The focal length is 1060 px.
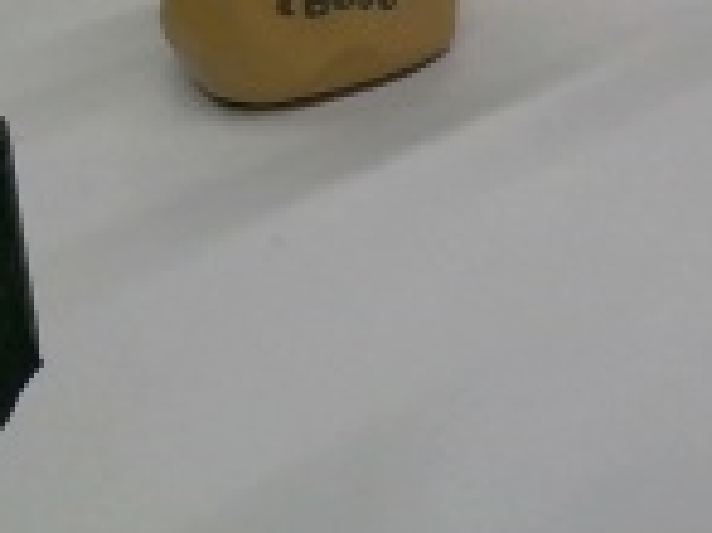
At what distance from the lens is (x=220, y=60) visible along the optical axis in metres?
0.281

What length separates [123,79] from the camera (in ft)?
1.020

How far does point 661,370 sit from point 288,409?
0.071 m

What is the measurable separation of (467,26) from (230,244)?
0.115 meters

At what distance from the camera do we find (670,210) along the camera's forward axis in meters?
0.236

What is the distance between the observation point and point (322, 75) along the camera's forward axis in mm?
282

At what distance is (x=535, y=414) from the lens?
195 mm

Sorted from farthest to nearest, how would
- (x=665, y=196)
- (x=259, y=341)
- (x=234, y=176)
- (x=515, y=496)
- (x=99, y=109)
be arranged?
(x=99, y=109)
(x=234, y=176)
(x=665, y=196)
(x=259, y=341)
(x=515, y=496)

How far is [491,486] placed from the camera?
185 millimetres

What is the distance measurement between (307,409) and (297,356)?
14mm

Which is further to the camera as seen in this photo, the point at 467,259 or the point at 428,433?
the point at 467,259

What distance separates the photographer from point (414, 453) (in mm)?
192

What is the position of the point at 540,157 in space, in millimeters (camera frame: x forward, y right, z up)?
(257, 46, 27)

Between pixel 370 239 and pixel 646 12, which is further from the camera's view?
pixel 646 12

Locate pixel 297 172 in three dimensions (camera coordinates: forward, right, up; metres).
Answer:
(0.264, -0.014, 0.024)

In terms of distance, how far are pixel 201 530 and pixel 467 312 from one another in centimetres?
6.8

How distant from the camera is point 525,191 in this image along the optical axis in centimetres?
24.7

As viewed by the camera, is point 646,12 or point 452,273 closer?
point 452,273

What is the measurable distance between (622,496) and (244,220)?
113 millimetres

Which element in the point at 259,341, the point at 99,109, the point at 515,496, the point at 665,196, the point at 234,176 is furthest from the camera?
the point at 99,109

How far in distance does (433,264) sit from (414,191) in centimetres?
2.8

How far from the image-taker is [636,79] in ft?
0.918

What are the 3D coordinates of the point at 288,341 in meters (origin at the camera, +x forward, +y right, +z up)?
(0.218, -0.013, -0.015)
